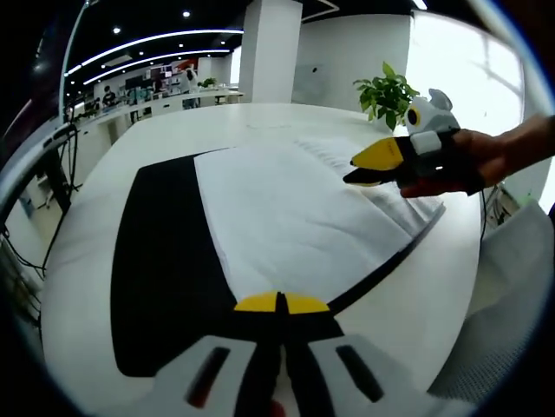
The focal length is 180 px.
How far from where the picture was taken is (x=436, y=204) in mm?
234

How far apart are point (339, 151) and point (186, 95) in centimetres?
252.5

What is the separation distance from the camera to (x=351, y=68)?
2088 mm

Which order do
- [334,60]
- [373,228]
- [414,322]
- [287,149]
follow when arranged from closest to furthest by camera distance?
[414,322]
[373,228]
[287,149]
[334,60]

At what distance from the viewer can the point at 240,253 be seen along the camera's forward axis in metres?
0.146

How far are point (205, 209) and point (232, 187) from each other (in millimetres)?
51

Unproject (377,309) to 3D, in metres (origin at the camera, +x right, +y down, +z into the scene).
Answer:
(0.078, 0.080, 0.113)

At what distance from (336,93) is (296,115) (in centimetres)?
255.8

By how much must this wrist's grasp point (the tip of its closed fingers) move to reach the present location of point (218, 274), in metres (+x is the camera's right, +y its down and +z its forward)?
(-0.051, -0.007, 0.015)

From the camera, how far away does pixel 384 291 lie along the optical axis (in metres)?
0.126

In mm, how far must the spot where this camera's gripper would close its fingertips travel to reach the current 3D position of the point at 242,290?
31

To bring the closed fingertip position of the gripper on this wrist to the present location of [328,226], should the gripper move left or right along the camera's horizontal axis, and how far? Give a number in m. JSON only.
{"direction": "right", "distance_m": 0.045}

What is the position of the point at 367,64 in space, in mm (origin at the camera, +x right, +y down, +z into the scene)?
(1320, -2162, 1871)

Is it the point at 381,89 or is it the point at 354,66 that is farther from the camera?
the point at 354,66

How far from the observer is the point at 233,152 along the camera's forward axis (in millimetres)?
309

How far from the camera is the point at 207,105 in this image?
4.036 metres

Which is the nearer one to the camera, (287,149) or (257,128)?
(287,149)

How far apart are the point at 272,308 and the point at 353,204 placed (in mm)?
162

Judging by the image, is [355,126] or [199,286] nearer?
[199,286]

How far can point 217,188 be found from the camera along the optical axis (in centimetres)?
21.9

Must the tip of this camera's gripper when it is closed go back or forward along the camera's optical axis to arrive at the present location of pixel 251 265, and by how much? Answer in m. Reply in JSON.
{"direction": "forward", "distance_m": 0.023}

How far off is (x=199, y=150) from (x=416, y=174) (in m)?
0.352

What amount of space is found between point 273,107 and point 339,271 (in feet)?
2.983

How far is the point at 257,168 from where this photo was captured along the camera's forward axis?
0.261 metres

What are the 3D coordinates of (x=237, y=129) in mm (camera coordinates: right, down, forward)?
(-112, -208, 444)

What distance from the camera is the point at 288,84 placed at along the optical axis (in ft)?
8.321

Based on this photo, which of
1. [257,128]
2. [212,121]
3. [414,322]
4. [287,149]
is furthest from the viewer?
[212,121]
